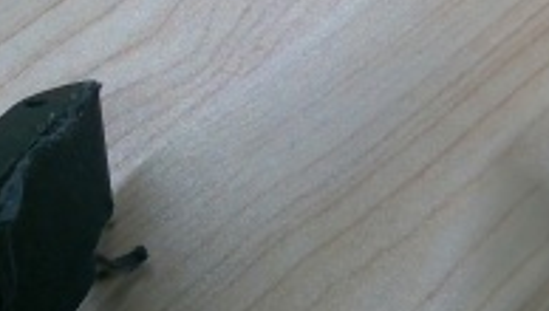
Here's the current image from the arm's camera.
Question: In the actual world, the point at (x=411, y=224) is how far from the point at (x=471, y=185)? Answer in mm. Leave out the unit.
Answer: 13

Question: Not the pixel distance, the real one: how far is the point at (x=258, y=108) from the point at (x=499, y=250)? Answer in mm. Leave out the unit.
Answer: 47

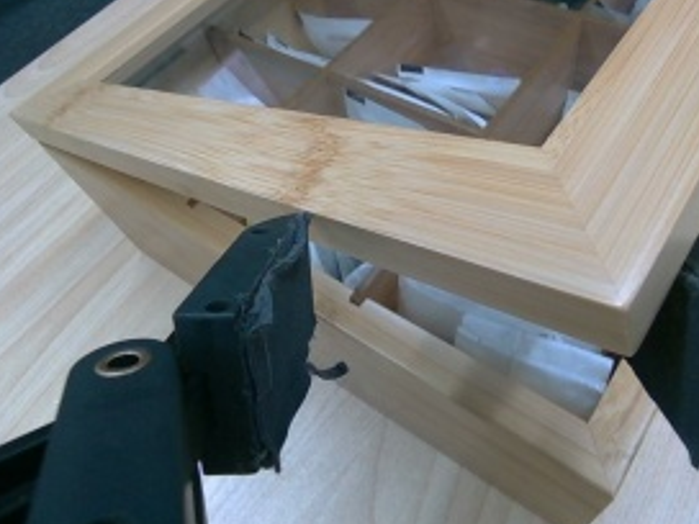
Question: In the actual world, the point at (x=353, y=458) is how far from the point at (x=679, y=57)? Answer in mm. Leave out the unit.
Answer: 168

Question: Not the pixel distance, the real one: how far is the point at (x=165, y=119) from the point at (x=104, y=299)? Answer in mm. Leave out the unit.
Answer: 122

